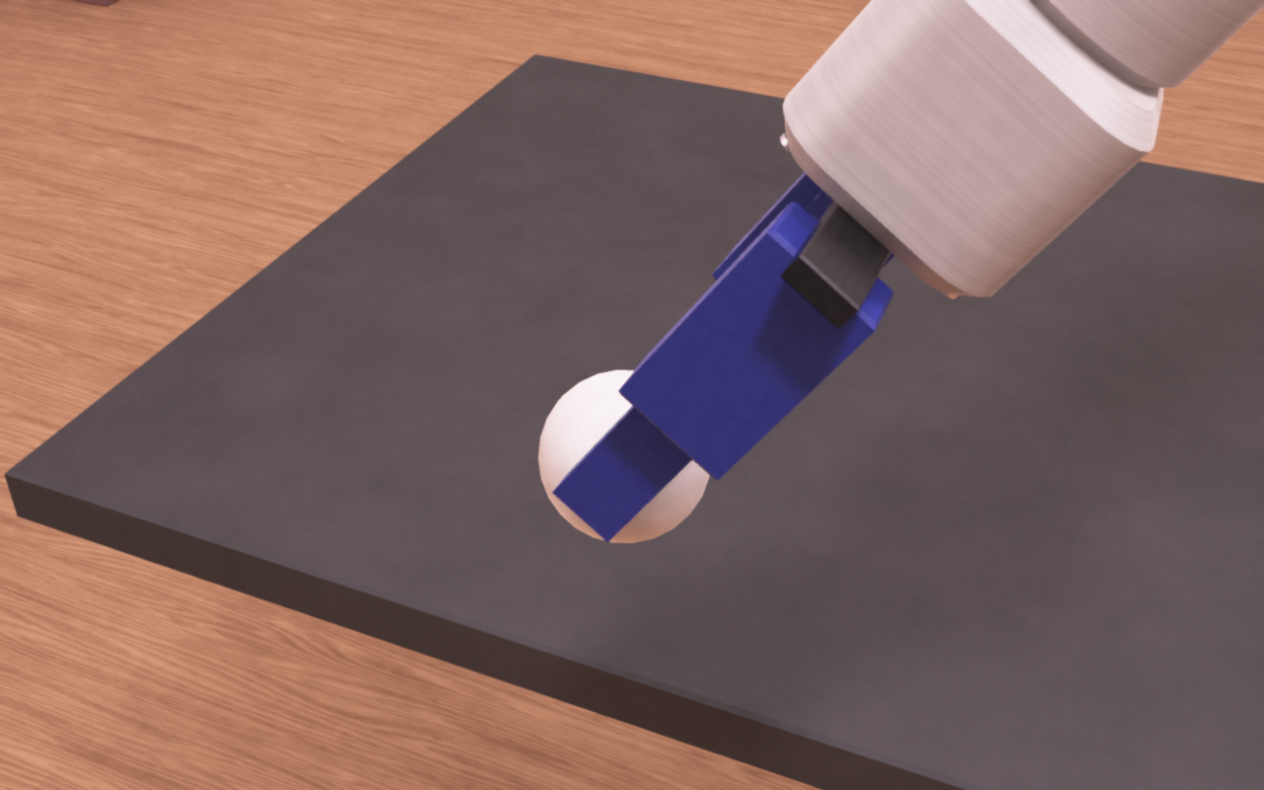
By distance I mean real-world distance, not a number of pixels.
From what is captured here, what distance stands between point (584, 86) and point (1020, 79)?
2.768 ft

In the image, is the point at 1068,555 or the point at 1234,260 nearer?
the point at 1068,555

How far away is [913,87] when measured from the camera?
27.3 centimetres

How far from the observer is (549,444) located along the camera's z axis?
0.353 m

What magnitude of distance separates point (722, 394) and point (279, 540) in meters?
0.440

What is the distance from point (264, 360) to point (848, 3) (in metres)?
2.386

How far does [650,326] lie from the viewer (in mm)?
837

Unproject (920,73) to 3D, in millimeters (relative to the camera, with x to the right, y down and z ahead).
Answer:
(50, -55, 271)

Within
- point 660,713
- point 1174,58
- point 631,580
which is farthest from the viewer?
point 631,580

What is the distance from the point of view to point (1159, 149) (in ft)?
8.155

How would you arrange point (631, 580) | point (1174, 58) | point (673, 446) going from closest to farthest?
point (1174, 58), point (673, 446), point (631, 580)

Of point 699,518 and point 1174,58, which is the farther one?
point 699,518

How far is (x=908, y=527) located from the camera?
69.9cm

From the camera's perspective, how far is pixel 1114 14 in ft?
0.860

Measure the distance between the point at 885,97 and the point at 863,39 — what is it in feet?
0.037

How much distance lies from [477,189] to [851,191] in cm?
70.2

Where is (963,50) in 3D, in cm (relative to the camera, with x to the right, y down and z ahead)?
(5.6, -5.8, 26.7)

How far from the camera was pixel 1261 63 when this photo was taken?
9.014 ft

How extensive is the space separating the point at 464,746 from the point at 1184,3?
1322 millimetres

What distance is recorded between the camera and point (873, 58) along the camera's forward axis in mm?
275

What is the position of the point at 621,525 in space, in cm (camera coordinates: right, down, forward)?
(-0.2, 2.8, 33.5)

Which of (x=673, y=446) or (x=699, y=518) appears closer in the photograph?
(x=673, y=446)

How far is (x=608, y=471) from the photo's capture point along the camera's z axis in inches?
13.00
